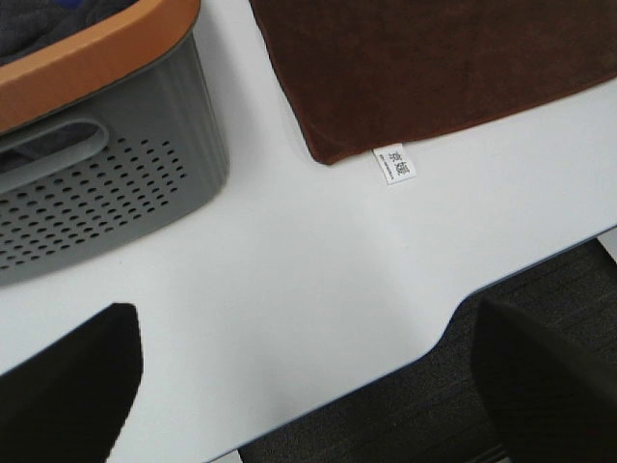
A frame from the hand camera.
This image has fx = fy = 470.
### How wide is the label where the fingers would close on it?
2.5 centimetres

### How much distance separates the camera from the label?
39.6 centimetres

